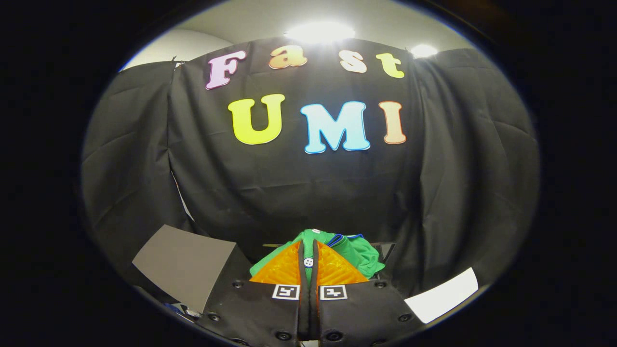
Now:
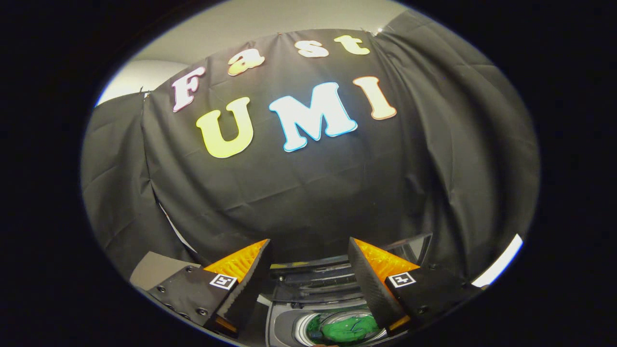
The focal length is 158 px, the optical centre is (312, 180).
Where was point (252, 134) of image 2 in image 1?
[280, 130]
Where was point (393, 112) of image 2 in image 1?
[403, 139]
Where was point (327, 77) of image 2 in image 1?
[358, 95]
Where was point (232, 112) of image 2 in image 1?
[266, 105]
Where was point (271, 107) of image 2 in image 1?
[302, 110]
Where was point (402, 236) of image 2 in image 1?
[378, 240]
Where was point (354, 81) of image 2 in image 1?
[380, 103]
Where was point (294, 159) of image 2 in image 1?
[311, 160]
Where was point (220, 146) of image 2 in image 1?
[247, 133]
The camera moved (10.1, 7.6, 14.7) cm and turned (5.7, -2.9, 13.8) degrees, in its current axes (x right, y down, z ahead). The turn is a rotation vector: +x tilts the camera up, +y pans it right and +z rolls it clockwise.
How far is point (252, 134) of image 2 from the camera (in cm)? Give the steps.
Match in image 1: (280, 130)
Lens distortion: too large to triangulate
Estimated depth: about 70.4 cm
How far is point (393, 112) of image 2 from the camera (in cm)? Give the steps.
Match in image 1: (403, 139)
Lens distortion: too large to triangulate
Estimated depth: about 71.0 cm
